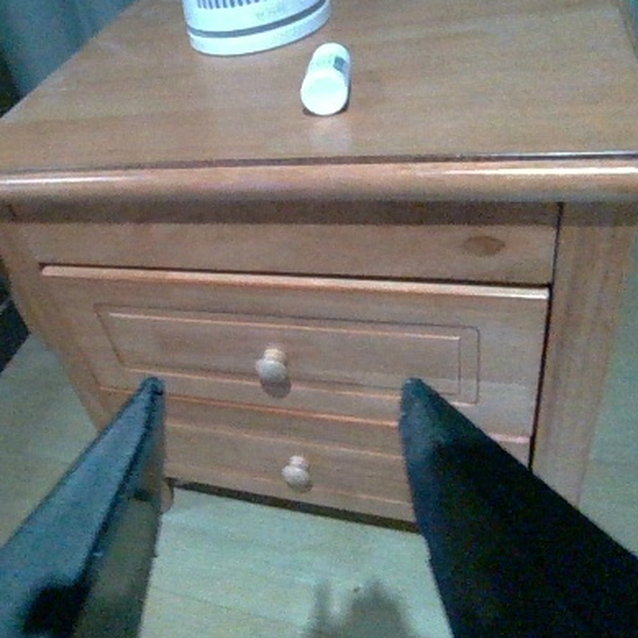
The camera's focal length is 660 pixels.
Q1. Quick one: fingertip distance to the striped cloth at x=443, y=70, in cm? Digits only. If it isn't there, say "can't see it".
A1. can't see it

